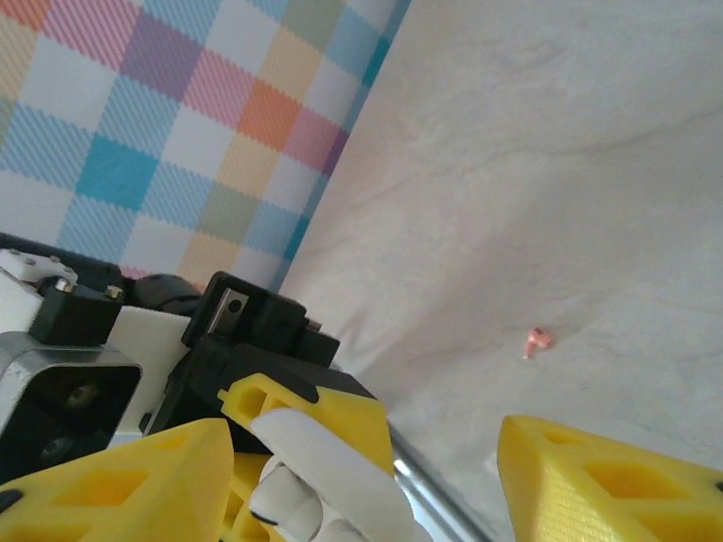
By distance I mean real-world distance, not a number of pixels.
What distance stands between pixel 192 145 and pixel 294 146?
0.171m

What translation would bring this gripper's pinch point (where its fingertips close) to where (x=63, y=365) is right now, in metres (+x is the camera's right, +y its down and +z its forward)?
(-0.084, -0.009, 0.031)

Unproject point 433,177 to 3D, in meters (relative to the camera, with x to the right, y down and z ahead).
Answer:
(0.100, -0.123, 0.577)

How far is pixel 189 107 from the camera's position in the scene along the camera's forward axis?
0.649 meters

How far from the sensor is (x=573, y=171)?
0.438m

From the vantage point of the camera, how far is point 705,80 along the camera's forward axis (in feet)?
1.218

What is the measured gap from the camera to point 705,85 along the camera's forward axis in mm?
370

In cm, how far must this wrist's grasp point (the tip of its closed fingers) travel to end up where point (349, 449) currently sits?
2.8

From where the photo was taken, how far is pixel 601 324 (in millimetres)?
384

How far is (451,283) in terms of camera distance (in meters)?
0.515

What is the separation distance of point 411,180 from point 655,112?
0.943 feet

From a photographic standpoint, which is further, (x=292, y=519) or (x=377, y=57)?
(x=377, y=57)

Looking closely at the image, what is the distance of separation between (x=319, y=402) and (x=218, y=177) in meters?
0.634

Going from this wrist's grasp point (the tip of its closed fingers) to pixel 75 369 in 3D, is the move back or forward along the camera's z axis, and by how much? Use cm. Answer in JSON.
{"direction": "forward", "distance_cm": 3.4}

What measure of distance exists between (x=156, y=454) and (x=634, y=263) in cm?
40.8

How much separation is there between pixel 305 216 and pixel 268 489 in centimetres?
72.2

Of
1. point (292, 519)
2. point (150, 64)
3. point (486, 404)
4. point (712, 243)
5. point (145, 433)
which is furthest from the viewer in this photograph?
point (150, 64)

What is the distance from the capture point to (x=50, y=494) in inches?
2.46

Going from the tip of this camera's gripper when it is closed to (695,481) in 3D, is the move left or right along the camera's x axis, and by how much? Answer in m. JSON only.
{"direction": "right", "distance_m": 0.047}

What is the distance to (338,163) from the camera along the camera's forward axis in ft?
2.465

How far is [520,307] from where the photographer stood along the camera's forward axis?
444 mm

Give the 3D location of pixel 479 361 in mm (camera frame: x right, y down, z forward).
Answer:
(129, 93, 462)

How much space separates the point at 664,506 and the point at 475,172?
1.656 ft

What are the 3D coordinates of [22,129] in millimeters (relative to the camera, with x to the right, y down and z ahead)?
(-421, -181, 554)

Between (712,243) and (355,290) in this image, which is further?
(355,290)

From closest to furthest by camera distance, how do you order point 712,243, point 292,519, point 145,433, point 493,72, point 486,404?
1. point 292,519
2. point 145,433
3. point 712,243
4. point 486,404
5. point 493,72

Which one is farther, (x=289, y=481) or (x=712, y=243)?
(x=712, y=243)
